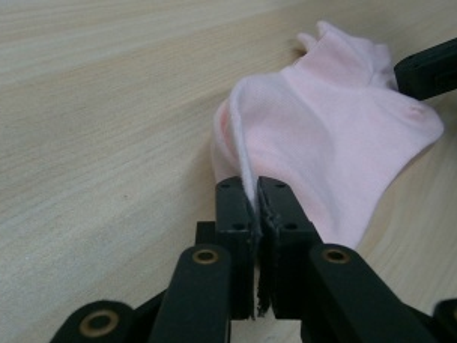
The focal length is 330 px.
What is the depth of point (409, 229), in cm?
16.2
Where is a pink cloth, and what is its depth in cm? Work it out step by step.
Position in the image: (317, 128)
Endpoints: (251, 75), (389, 181)
Size in the image = sqrt((389 - 251)^2 + (181 - 75)^2) = 174 px
Real size ≈ 8.8 cm
Depth = focal length * real size / size in the image = 330 * 8.8 / 174 = 16.7 cm
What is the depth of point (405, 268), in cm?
14.8
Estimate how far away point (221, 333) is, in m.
0.051
